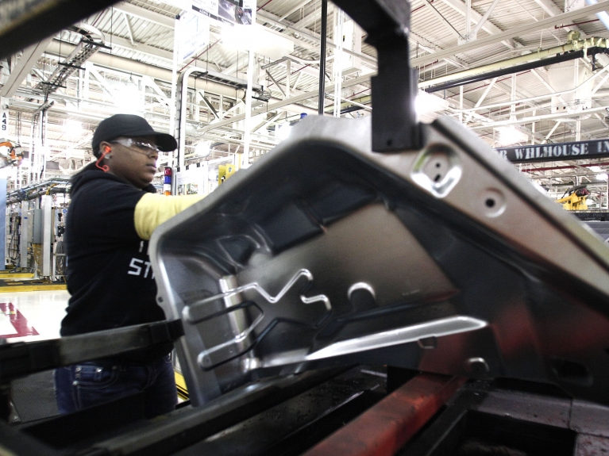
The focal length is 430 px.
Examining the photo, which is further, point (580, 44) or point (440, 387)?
point (580, 44)

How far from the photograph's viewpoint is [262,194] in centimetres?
120

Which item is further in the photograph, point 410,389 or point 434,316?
point 410,389

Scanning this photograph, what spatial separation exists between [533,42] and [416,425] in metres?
8.56

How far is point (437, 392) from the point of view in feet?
4.52

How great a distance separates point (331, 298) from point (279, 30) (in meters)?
6.68

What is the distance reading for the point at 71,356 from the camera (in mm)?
1199

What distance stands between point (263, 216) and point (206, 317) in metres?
0.42

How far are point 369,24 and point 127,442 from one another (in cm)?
109

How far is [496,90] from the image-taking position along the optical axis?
10122mm

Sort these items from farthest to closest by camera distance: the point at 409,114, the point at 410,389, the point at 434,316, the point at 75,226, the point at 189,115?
the point at 189,115 → the point at 75,226 → the point at 410,389 → the point at 434,316 → the point at 409,114

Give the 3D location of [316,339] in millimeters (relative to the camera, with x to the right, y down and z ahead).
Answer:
(42, 378, 1445)

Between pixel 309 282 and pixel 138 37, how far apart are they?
27.2 feet

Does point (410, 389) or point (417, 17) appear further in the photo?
point (417, 17)

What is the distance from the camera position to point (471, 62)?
872 centimetres

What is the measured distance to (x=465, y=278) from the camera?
41.4 inches

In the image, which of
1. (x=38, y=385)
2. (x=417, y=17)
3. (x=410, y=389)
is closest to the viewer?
(x=410, y=389)

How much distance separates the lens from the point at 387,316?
1.28 meters

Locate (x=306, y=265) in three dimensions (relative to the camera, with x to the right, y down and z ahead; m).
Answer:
(0.01, 0.12, 1.37)

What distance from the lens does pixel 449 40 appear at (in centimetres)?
779

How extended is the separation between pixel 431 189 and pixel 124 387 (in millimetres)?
1444

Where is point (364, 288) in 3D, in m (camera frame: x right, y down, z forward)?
(0.18, 0.18, 1.29)

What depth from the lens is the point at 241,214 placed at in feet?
4.28
